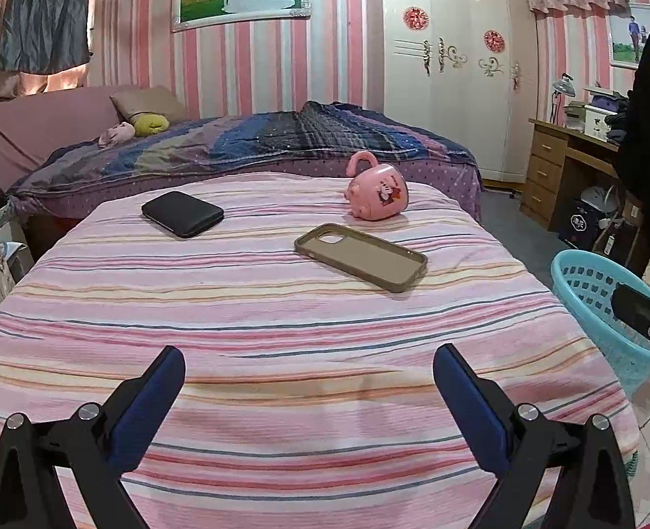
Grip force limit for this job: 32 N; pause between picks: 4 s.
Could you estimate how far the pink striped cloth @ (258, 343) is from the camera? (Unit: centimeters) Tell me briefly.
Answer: The camera is 23.4 centimeters from the pink striped cloth @ (258, 343).
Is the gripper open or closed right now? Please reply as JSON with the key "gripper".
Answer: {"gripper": "open"}
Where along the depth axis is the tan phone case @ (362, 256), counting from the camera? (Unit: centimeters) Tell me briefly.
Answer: Around 35.1 centimeters.
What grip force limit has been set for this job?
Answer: 32 N
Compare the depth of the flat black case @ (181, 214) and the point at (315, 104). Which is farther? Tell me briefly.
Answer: I'd go with the point at (315, 104).
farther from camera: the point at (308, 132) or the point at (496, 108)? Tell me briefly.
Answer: The point at (496, 108) sits farther back.
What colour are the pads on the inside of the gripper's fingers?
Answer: Dark navy blue
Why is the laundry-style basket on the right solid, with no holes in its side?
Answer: The basket on the right actually does have holes in its side.
